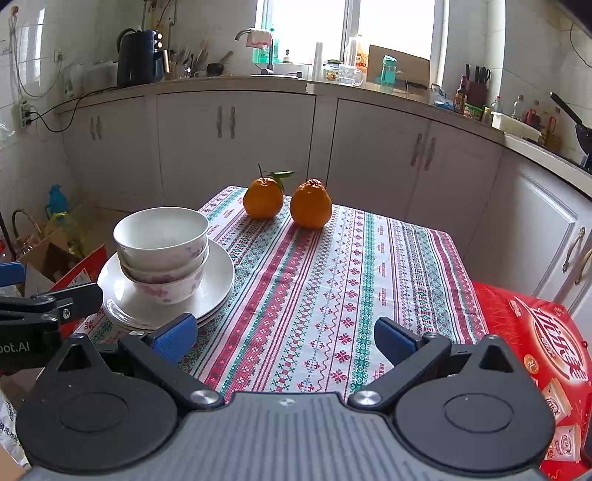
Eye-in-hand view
I'd like to know which is nearer the camera: point (486, 280) or point (388, 243). point (388, 243)
What's the spatial distance between point (314, 114) and point (222, 147)? 42.9 centimetres
Taking point (399, 282) as the reference, how far behind it is point (222, 147) in depth? 71.7 centimetres
